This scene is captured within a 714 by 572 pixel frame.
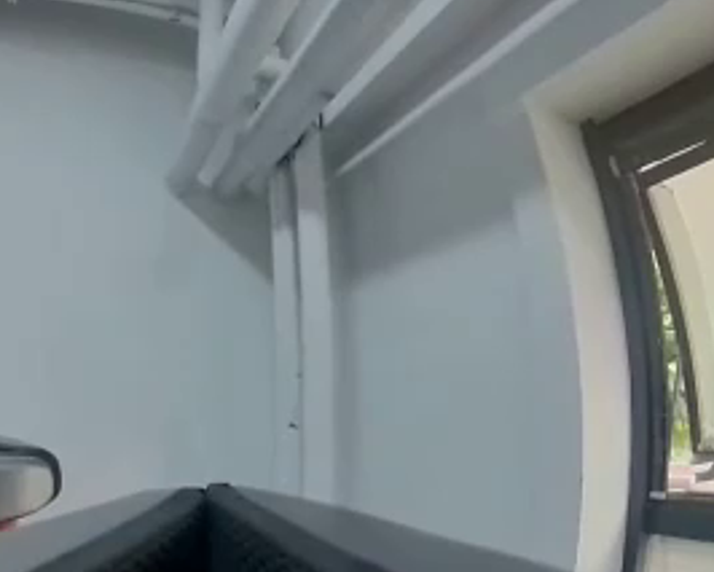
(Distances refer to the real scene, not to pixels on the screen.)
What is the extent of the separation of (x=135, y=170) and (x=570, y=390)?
5.150 feet

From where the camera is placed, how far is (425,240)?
116.6 cm

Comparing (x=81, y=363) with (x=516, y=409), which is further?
(x=81, y=363)

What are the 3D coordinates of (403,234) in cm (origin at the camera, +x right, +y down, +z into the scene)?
(13.7, -14.6, 123.6)

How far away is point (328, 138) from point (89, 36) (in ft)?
4.06

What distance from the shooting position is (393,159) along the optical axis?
1.28 metres

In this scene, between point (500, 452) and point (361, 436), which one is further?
point (361, 436)

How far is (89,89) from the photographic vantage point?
137.4 cm

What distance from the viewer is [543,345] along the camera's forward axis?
86.0cm

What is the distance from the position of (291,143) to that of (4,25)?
147.7 centimetres

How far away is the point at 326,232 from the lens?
1256 millimetres

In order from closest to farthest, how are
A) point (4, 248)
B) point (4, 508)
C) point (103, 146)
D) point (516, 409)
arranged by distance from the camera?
1. point (4, 508)
2. point (516, 409)
3. point (4, 248)
4. point (103, 146)

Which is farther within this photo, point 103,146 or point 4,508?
point 103,146

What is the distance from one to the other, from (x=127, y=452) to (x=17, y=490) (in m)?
1.37

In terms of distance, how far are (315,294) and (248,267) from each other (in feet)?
1.80

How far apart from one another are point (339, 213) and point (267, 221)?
0.41 meters

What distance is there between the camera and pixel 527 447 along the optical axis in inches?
34.20

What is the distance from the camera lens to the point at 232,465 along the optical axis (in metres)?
1.43

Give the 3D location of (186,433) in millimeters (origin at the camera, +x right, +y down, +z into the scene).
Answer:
(-592, 550, 1346)

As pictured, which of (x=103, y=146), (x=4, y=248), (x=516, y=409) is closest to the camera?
(x=516, y=409)

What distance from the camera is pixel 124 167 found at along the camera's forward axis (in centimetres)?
140.6

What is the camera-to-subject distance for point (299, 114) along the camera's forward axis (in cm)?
112.4

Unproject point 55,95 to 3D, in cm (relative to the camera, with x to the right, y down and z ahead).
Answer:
(-117.0, -82.8, 127.2)
